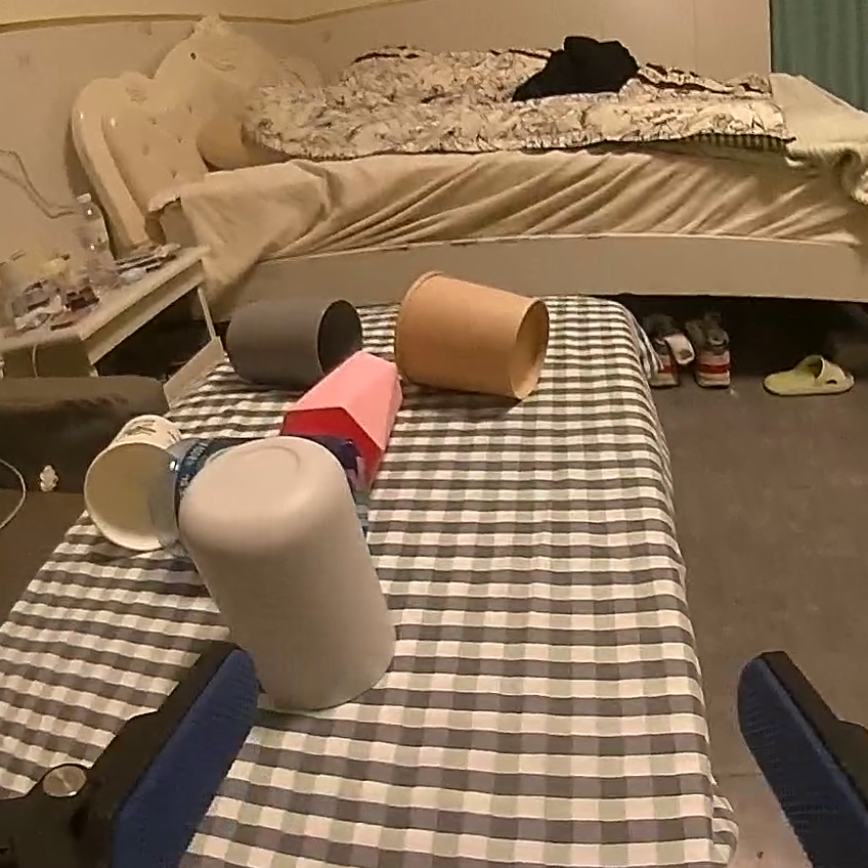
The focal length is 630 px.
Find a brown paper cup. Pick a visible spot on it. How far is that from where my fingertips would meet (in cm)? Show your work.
Where the fingertips would meet: at (505, 649), depth ≈ 12.9 cm
Brown paper cup: at (463, 334), depth ≈ 41.8 cm
Forward = object depth − fingertip depth = 41.8 − 12.9 = 28.9 cm
Right of the fingertips ≈ -2.6 cm
Down from the fingertips ≈ -13.1 cm
Total distance = √(forward² + right² + down²) = √(28.9² + (-2.6)² + (-13.1)²) = 31.8 cm
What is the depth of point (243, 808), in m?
0.213
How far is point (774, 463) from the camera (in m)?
1.197
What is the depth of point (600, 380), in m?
0.465
